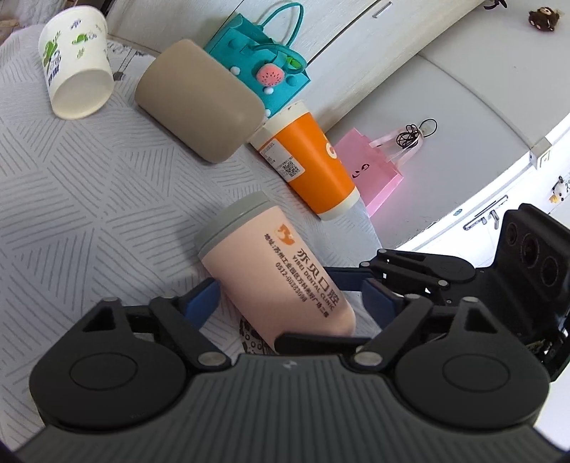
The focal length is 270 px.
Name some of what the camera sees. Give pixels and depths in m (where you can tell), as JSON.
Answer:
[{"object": "white leaf-print paper cup", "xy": [77, 67]}, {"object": "teal bag", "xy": [263, 60], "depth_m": 0.612}, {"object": "beige cup", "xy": [199, 107], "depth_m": 0.189}, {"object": "orange paper cup", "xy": [309, 164], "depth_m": 0.286}, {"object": "grey patterned tablecloth", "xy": [89, 199], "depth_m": 0.132}]

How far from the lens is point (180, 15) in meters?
0.561

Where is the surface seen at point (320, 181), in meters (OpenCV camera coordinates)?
(0.036, -0.043, 0.295)

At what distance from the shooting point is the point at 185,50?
17.1cm

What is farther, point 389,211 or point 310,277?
point 389,211

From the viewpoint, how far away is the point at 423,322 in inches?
3.11

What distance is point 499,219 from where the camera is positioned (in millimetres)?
807

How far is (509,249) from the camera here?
0.145 meters

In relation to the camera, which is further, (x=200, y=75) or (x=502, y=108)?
(x=502, y=108)

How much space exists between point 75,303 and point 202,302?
0.070 meters

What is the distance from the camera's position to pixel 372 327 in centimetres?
27.6

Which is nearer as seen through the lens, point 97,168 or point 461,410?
point 461,410

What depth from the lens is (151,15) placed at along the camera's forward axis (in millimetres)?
524

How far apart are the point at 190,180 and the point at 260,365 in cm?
18.1

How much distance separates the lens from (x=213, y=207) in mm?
209

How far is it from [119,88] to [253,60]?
1.674 ft

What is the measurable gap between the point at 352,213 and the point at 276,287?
1.029 feet

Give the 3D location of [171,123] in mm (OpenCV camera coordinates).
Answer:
(-98, -82, 198)
